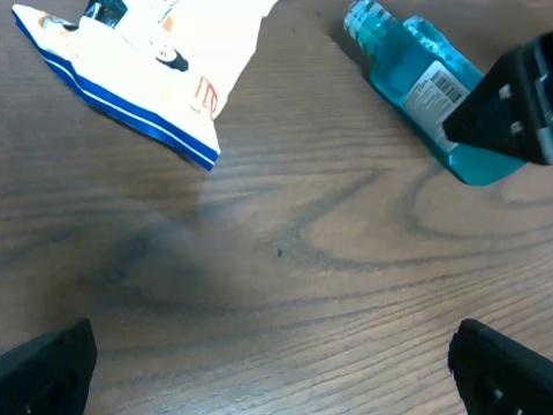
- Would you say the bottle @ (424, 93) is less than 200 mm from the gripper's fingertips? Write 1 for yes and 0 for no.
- 0
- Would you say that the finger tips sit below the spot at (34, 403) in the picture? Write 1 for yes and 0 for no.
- 0
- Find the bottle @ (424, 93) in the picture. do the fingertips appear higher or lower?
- lower
